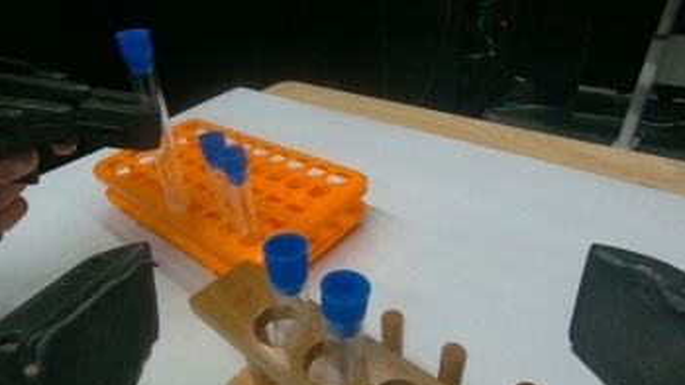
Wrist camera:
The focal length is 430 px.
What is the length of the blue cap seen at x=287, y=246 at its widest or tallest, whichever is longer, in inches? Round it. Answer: 1 in.
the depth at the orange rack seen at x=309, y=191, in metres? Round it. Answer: 0.33 m.
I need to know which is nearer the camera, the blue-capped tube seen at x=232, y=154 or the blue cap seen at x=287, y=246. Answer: The blue cap.
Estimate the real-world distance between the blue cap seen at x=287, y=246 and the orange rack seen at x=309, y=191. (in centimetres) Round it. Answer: 17 cm.
